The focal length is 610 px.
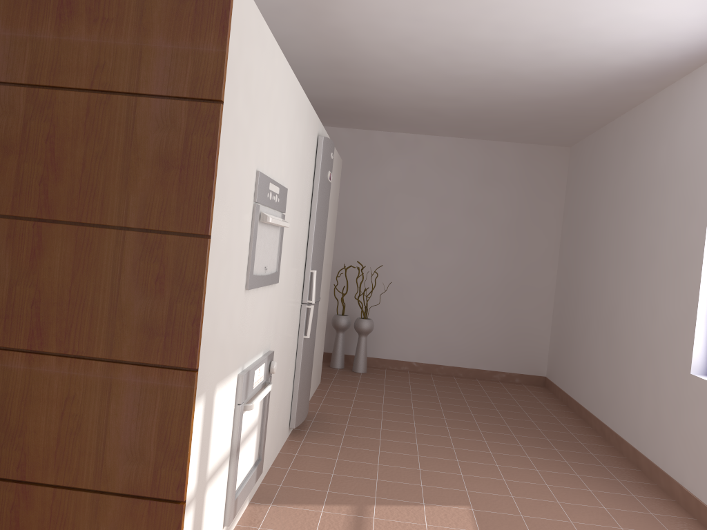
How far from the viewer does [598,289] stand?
503 cm

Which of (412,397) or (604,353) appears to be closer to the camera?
(604,353)

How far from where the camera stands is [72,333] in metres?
1.85

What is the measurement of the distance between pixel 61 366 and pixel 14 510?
47 cm

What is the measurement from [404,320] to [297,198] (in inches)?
135

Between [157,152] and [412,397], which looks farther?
[412,397]

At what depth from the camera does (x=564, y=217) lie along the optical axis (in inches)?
248

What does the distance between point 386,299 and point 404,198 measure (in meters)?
1.09

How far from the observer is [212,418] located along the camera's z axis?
2048mm

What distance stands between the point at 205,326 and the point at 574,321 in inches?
177

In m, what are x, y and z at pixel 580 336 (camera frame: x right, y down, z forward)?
(2.00, 0.63, 5.38)

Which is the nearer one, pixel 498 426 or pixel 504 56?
pixel 504 56

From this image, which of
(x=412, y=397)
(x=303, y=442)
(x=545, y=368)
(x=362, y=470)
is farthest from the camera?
(x=545, y=368)

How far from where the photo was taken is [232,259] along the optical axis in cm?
210

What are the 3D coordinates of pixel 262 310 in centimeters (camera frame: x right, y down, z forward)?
(-40, 20, 267)

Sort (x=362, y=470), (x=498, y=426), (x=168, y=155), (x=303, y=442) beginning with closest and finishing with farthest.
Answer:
(x=168, y=155) → (x=362, y=470) → (x=303, y=442) → (x=498, y=426)

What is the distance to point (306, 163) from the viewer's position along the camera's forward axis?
350 centimetres

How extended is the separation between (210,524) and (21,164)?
1.35 m

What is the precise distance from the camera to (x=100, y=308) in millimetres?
1839

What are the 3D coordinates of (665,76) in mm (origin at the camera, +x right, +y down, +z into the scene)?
(1974, -1193, 3869)

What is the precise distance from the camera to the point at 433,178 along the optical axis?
6.44m

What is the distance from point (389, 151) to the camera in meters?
6.47

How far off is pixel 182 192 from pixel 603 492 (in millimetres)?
2891
